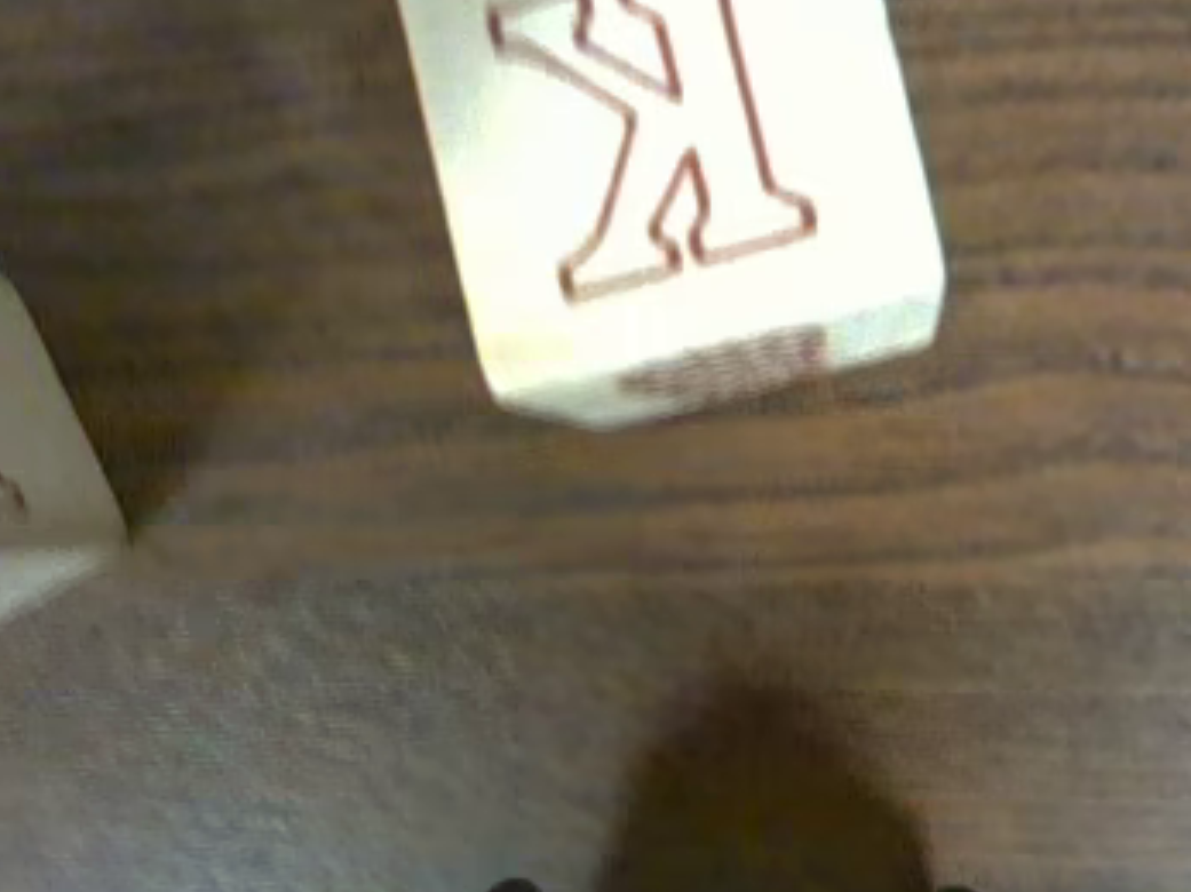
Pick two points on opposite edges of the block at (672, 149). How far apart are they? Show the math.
Actual span ≈ 3.0 cm
Endpoints: (443, 200), (905, 99)
Span in pixels = √((905 - 443)² + (200 - 99)²) = 473 px
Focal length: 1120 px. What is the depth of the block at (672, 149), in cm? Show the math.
Distance = focal length · actual span / span in pixels = 1120 · 3.0 / 473 = 7.1 cm
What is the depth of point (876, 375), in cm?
9.9
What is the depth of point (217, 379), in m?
0.108
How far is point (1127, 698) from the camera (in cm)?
9.7
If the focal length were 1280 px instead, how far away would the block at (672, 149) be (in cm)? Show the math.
Distance = focal length · actual span / span in pixels = 1280 · 3.0 / 473 = 8.1 cm
